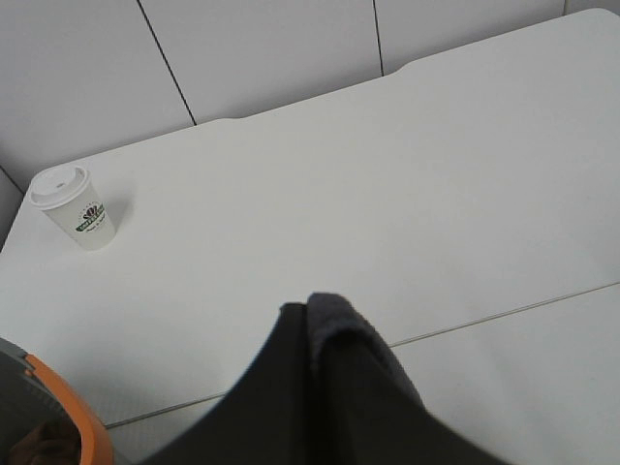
How far is pixel <117, 354> from me, looking through this camera in m?
about 0.616 meters
Which one is closer up, pixel <436, 352> or pixel <480, 163>?
pixel <436, 352>
Depth-wise, pixel <369, 412> or pixel <499, 86>: which comes first?
pixel <369, 412>
